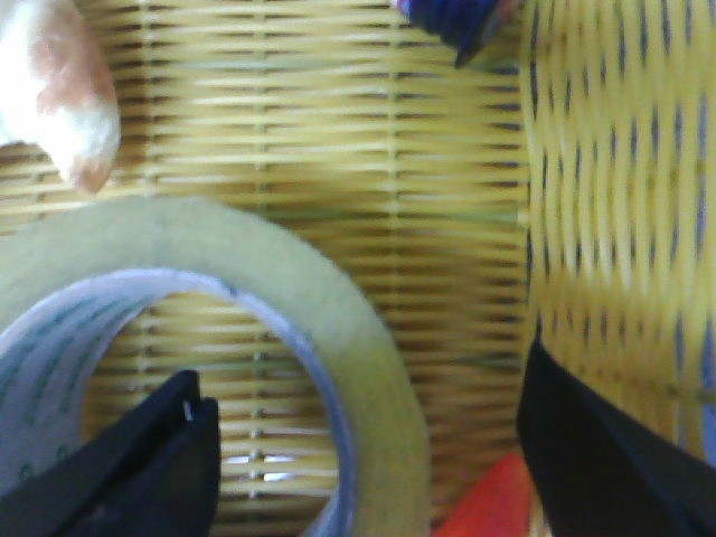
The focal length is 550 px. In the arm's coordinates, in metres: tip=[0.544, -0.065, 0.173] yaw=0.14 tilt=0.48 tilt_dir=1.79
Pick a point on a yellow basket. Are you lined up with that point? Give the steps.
Yellow basket: pixel (317, 116)
Going straight down, the gripper lands at: (368, 406)
Gap right in the picture ≈ -0.015 m
Gap up in the picture ≈ 0.079 m
Picture right, in the arm's axes = (cos(yaw), sin(yaw)) = (cos(0.14), sin(0.14)) = (0.990, 0.140)
Picture up, in the arm's axes = (-sin(yaw), cos(yaw)) = (-0.140, 0.990)
Move = gap right · picture right + gap up · picture up = -0.015 · (0.990, 0.140) + 0.079 · (-0.140, 0.990) = (-0.026, 0.076) m
Goal = tip + move = (0.544, -0.065) + (-0.026, 0.076) = (0.518, 0.011) m
Distance to move = √((-0.026)² + 0.076²) = 0.080 m
Lined up (within 0.02 m)? 0.080 ≥ 0.02, so no
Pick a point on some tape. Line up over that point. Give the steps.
Tape: pixel (81, 273)
Going straight down, the gripper lands at: (368, 406)
Gap right in the picture ≈ -0.056 m
Gap up in the picture ≈ 0.029 m
Picture right, in the arm's axes = (cos(yaw), sin(yaw)) = (cos(0.14), sin(0.14)) = (0.990, 0.140)
Picture up, in the arm's axes = (-sin(yaw), cos(yaw)) = (-0.140, 0.990)
Move = gap right · picture right + gap up · picture up = -0.056 · (0.990, 0.140) + 0.029 · (-0.140, 0.990) = (-0.060, 0.021) m
Goal = tip + move = (0.544, -0.065) + (-0.060, 0.021) = (0.484, -0.044) m
Distance to move = √((-0.060)² + 0.021²) = 0.064 m
Lined up before the move (within 0.02 m)? 0.064 ≥ 0.02, so no
